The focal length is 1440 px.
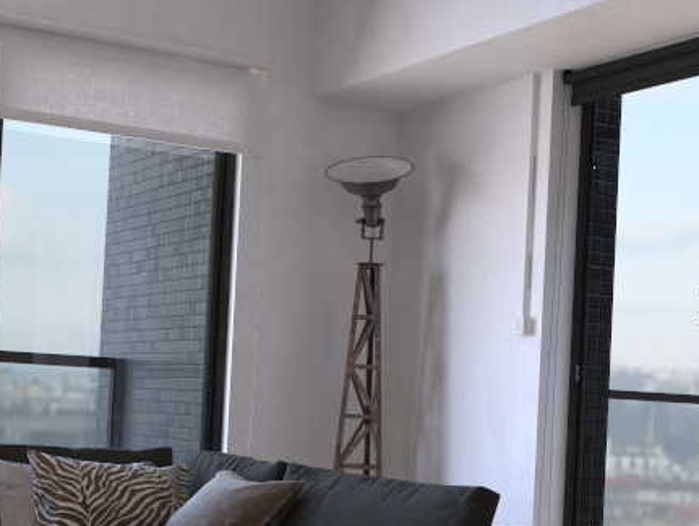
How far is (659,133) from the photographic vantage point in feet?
142

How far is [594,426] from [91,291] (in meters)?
1.86

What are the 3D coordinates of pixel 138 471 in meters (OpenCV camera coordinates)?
(-0.64, 0.63, 4.34)

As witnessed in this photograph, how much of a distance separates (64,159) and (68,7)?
532 millimetres

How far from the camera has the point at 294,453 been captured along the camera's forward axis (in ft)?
18.0

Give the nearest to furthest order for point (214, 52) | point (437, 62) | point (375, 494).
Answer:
point (375, 494), point (437, 62), point (214, 52)

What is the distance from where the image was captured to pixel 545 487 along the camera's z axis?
15.9ft

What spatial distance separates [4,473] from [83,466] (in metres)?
0.26

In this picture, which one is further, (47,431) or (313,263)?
(313,263)

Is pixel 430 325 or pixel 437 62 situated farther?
pixel 430 325

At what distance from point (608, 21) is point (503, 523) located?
1.75m

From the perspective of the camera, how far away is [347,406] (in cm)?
563

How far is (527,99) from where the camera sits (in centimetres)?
509

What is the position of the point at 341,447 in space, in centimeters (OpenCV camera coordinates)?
(-3, 69, 534)

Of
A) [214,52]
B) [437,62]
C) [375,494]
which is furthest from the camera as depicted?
[214,52]

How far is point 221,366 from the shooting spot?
5.42 meters

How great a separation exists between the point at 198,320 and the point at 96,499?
1334 millimetres

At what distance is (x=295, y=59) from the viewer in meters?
5.61

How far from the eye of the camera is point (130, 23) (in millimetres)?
5279

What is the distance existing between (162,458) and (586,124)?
6.04ft

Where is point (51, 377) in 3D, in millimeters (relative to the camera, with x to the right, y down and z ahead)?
(-1062, 408, 5125)

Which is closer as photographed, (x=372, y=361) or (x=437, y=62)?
(x=437, y=62)

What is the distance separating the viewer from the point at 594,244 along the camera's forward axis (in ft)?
16.5
